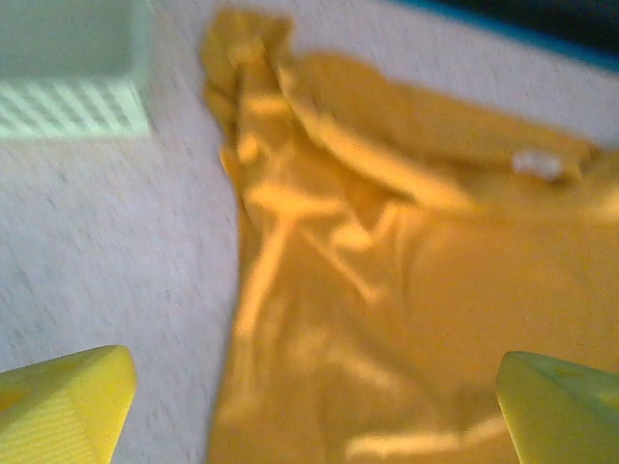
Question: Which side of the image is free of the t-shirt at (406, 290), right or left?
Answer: Left.

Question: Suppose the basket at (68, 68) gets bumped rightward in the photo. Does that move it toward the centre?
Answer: Yes.

